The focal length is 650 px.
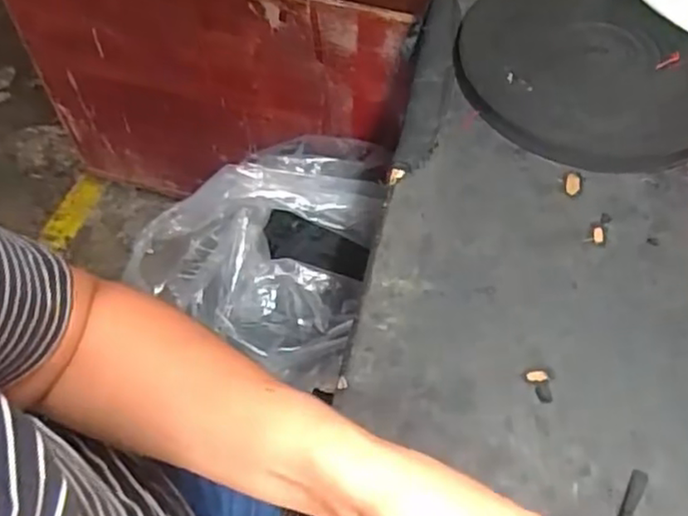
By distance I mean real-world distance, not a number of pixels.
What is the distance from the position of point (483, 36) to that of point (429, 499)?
50.0 centimetres

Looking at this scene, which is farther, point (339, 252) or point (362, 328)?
point (339, 252)

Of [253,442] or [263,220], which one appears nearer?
[253,442]

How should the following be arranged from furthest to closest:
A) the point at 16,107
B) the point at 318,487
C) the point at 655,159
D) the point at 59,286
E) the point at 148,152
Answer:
the point at 16,107 > the point at 148,152 > the point at 655,159 > the point at 59,286 > the point at 318,487

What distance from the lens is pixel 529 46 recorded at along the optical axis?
61.9 cm

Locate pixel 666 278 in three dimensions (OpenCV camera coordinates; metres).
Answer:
(0.261, 0.017, 0.502)

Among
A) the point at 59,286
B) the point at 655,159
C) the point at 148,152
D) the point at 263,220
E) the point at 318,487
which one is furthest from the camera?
the point at 148,152

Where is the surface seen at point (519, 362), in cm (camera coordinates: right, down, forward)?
(12.8, 7.5, 46.5)

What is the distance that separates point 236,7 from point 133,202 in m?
0.728

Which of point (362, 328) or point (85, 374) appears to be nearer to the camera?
point (85, 374)

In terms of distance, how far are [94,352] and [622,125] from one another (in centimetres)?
47.9

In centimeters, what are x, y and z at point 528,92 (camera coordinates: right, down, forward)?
(17.6, -15.8, 59.3)

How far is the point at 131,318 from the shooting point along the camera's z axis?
0.367 m

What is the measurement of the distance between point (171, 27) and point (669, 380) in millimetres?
963

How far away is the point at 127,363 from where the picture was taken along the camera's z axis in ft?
1.140

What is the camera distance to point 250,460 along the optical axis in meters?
0.323

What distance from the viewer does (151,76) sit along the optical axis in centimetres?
122.1

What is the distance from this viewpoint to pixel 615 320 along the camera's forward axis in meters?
0.482

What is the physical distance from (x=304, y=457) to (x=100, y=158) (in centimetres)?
133.6

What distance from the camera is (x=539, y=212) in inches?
21.23

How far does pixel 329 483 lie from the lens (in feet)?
0.965

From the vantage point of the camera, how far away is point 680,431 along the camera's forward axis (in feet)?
1.423

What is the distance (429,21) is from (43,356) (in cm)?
52.3
